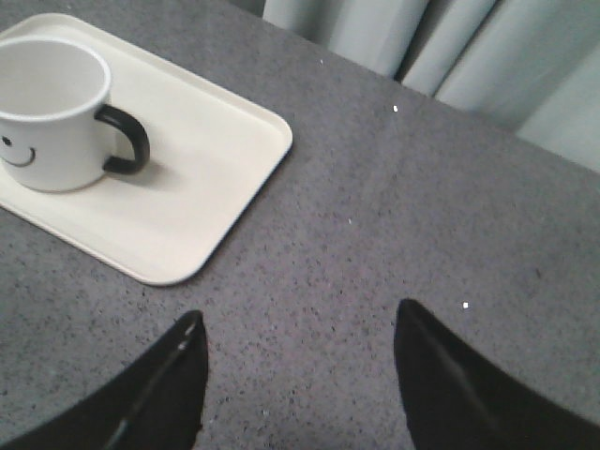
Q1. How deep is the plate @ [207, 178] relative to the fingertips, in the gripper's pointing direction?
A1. about 30 cm

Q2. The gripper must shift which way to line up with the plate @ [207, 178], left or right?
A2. left

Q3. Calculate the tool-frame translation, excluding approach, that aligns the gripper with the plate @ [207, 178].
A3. 9 cm to the left and 4 cm down

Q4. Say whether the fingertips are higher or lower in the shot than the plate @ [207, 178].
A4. lower

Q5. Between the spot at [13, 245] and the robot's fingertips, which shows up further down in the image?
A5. the robot's fingertips

